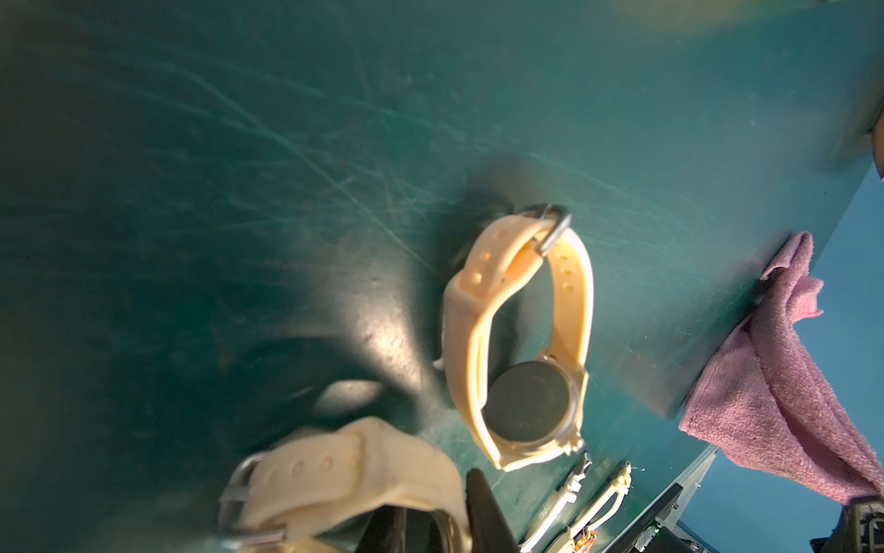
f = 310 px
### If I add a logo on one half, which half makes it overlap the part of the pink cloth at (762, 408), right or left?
Right

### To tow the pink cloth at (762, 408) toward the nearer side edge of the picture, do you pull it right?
Yes

